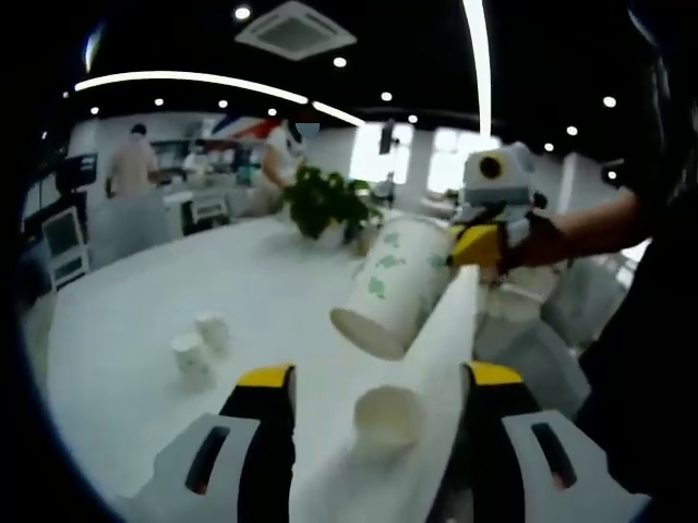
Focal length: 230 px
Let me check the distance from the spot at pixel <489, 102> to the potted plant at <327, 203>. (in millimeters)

approximately 3391 millimetres

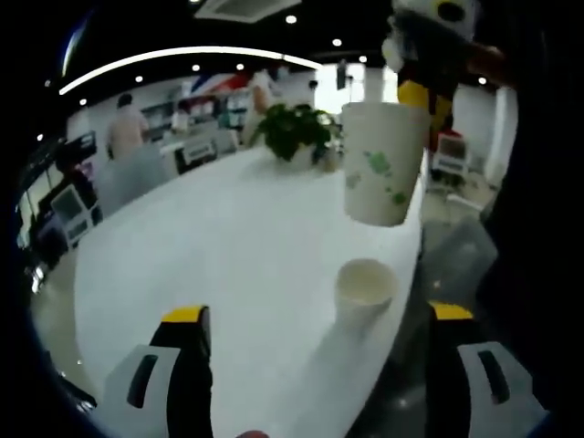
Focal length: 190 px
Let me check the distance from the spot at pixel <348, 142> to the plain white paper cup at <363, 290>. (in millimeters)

approximately 166 millimetres

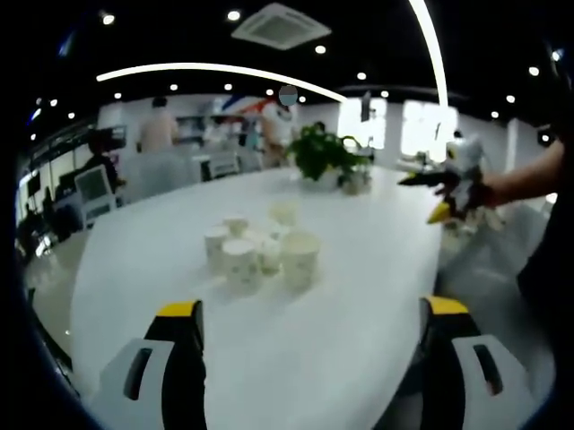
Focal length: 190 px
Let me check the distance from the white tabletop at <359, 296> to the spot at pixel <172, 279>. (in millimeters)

approximately 365 millimetres

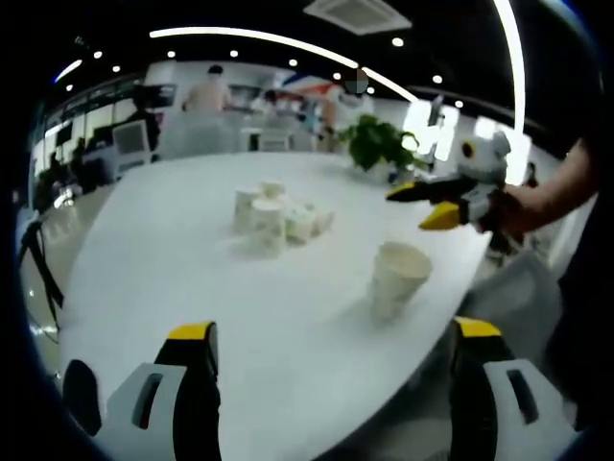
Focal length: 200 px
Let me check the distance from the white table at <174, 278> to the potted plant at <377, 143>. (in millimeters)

approximately 788 millimetres

